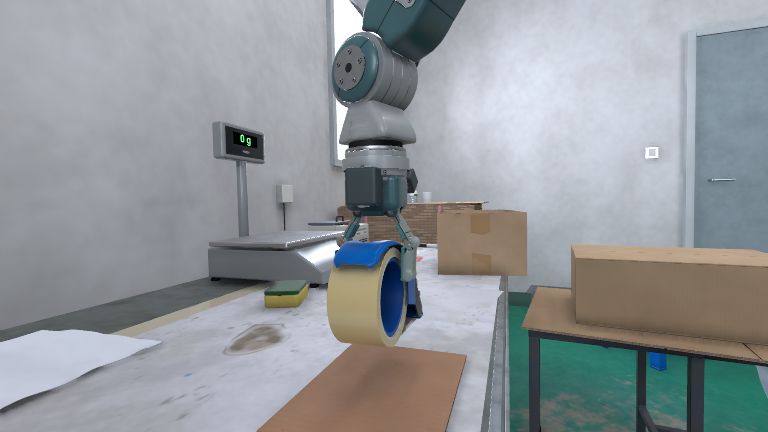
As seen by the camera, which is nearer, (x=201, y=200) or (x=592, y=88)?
(x=201, y=200)

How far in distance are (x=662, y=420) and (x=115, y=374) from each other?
1.894 m

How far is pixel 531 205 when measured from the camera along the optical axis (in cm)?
297.4

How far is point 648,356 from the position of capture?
202.6 centimetres

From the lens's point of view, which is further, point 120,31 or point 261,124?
point 261,124

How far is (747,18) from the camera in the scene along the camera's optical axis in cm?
246.7

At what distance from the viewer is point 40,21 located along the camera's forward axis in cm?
77.8

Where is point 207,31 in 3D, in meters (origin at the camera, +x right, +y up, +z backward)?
(-0.604, 0.631, -1.213)

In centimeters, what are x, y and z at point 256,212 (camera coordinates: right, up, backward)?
(-51.9, 1.4, -144.4)

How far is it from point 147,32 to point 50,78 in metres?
0.313

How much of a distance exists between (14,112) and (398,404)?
96.2 centimetres

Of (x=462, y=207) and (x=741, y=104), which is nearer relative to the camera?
(x=462, y=207)

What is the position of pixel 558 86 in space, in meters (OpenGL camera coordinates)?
(1.413, 1.048, -2.869)

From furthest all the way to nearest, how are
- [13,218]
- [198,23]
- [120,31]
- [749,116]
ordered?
[749,116], [198,23], [120,31], [13,218]

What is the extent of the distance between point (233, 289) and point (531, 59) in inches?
118.32

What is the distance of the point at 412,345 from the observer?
0.476 meters

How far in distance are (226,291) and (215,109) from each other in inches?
29.22

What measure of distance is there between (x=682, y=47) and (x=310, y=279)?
128.35 inches

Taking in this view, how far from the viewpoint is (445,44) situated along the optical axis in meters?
3.148

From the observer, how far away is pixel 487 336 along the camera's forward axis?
0.502 metres

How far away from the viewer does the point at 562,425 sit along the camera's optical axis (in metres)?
1.427

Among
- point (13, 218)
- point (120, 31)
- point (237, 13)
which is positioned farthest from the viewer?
point (237, 13)

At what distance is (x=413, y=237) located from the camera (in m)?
0.353
